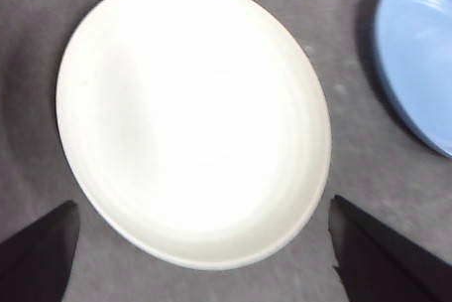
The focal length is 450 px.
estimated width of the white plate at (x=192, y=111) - 20.4 cm
